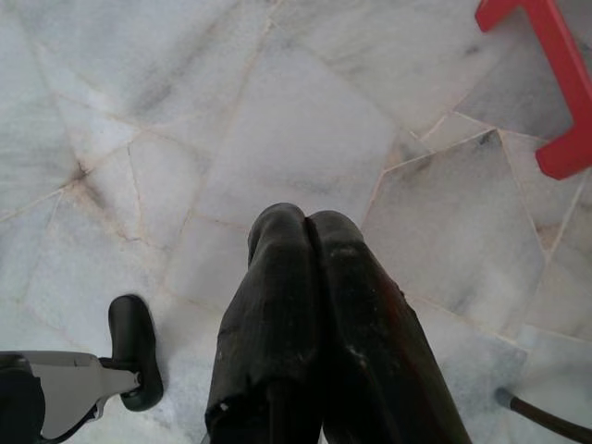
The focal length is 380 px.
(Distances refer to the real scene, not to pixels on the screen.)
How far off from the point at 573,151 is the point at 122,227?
0.754 m

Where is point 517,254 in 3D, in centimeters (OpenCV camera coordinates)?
(38.8, 6.9, 65.6)

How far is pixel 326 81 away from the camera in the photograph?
0.677 m

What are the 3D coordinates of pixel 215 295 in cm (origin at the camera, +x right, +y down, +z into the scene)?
(-14.1, 13.9, 65.5)

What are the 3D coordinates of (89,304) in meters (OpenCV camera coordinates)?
(-0.367, 0.159, 0.666)

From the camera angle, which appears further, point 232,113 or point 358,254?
point 232,113

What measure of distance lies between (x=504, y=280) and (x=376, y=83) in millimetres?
414

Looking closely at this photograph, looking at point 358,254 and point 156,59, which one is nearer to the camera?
point 358,254

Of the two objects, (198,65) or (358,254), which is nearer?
(358,254)

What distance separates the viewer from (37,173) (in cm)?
68.8

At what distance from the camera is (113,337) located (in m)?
0.628

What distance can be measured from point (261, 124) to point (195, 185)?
0.525 feet

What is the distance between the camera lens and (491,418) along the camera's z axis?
0.639 m

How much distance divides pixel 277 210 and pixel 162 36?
0.728 m

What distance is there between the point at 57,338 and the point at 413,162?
0.706 meters

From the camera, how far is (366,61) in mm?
678

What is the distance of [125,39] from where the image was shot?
69.7cm

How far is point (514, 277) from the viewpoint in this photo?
65.4cm

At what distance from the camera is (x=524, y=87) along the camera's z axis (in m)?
0.670

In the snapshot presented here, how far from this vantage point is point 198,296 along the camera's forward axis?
65.6 cm

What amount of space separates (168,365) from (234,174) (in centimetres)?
35.4
